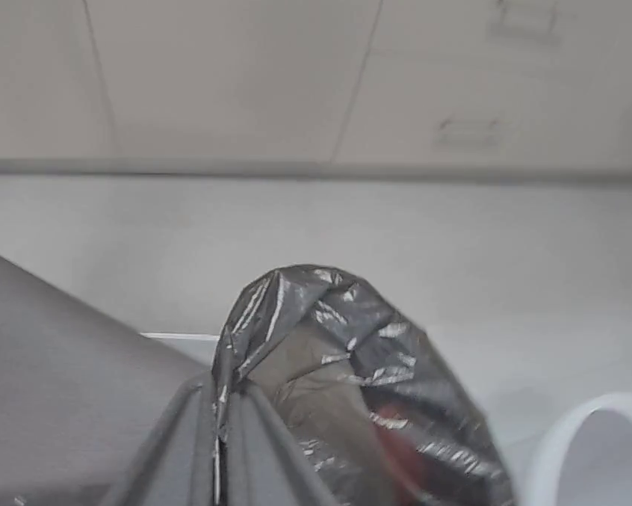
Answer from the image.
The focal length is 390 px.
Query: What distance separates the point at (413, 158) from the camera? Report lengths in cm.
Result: 71.7 cm.
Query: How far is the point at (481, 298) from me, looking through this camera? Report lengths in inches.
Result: 29.5 in.
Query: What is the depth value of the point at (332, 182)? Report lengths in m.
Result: 0.811 m.
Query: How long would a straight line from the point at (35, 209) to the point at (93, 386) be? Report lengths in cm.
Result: 68.0 cm.
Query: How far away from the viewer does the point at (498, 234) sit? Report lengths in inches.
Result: 33.0 in.
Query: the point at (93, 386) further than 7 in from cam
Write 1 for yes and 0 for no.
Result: 0
